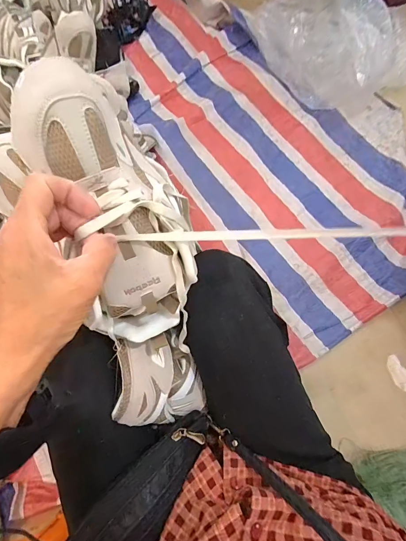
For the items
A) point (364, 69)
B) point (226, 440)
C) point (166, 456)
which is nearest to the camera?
point (166, 456)

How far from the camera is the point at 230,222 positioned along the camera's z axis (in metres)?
0.934

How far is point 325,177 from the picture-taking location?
1053mm

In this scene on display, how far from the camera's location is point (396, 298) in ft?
2.863

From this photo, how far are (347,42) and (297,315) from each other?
76.4 cm

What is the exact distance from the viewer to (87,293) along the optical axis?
0.193 meters

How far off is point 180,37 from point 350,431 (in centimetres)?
133.2

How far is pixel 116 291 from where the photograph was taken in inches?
11.19

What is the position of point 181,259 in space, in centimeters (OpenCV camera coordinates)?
(-2.1, -0.8, 29.0)

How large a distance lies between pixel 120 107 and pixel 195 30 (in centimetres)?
62.3

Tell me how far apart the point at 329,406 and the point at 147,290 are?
26.93 inches

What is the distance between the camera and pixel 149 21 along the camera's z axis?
1.198m

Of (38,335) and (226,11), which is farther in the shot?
(226,11)

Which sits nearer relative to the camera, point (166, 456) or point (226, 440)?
point (166, 456)

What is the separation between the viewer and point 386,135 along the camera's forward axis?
42.11 inches

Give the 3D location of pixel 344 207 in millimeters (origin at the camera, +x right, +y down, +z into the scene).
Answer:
(407, -175, 986)

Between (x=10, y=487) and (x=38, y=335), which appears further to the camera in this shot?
(x=10, y=487)

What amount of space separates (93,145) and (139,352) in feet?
0.671

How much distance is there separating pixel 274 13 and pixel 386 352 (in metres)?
1.055

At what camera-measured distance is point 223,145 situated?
3.521ft

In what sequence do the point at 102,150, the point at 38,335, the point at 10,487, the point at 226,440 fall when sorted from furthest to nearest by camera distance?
1. the point at 10,487
2. the point at 226,440
3. the point at 102,150
4. the point at 38,335

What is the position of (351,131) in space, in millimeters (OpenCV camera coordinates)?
(458, -425, 1085)

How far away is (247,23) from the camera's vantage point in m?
1.151
